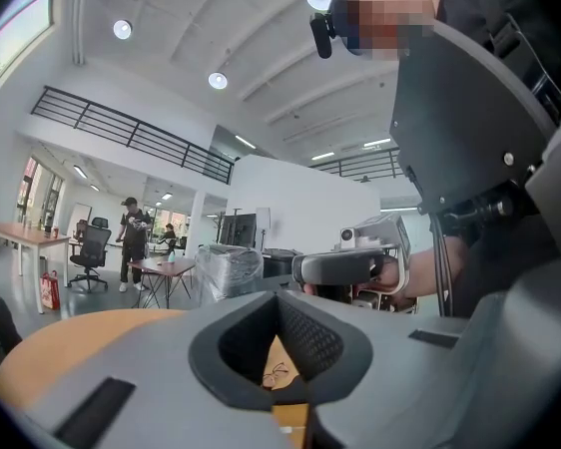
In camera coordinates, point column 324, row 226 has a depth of 3.4 metres.
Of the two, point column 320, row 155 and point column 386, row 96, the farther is point column 320, row 155.
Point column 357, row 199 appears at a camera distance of 2.9 metres.
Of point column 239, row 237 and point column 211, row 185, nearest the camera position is point column 239, row 237.
